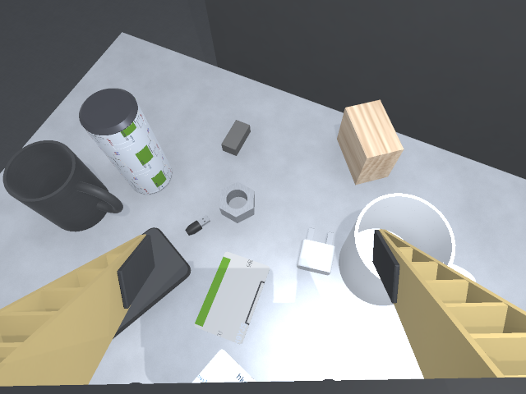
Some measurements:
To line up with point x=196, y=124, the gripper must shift left.
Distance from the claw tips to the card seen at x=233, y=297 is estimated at 25.6 cm.
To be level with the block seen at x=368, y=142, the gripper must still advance 25.6 cm.
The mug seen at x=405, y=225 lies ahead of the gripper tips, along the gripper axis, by 22.2 cm.
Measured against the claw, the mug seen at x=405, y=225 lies right.
